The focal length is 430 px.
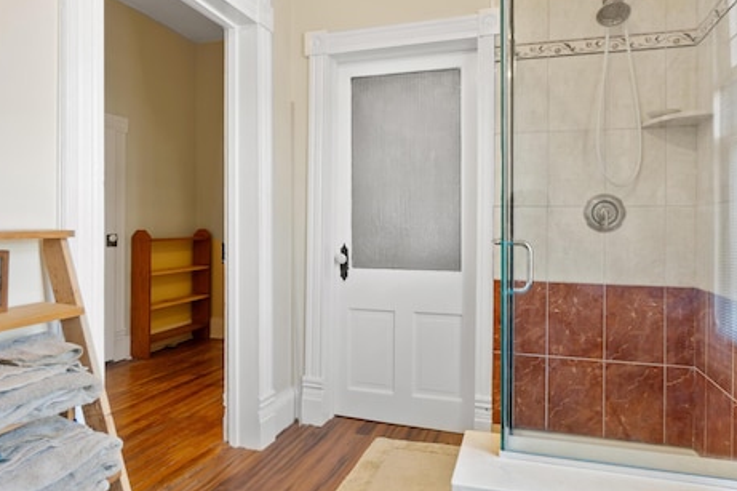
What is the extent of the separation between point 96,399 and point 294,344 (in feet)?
4.33

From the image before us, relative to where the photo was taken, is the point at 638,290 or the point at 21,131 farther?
the point at 638,290

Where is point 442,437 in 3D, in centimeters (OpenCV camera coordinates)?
(40, 101, 226)

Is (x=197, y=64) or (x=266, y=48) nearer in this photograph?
(x=266, y=48)

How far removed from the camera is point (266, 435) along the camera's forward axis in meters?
2.21

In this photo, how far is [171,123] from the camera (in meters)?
4.16

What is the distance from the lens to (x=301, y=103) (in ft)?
8.08

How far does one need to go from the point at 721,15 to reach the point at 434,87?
1275mm

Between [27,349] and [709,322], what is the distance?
2275 millimetres

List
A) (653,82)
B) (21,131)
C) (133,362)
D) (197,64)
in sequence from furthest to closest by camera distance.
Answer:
(197,64) → (133,362) → (653,82) → (21,131)

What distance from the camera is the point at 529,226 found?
192cm

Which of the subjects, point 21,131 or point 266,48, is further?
point 266,48

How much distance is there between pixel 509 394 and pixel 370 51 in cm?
191

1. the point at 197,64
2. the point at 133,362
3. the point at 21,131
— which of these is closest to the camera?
the point at 21,131

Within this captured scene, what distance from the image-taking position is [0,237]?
1139mm

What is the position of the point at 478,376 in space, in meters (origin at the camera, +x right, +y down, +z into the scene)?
(0.57, 0.67, 2.15)

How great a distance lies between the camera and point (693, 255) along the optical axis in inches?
66.9

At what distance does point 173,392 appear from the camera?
116 inches

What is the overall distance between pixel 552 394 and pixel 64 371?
1.74m

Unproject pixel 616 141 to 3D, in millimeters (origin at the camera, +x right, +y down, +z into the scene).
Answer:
(1102, -460, 1815)

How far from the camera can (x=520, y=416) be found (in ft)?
4.14

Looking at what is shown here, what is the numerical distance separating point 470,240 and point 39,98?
1775 mm

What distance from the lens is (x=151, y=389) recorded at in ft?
9.85
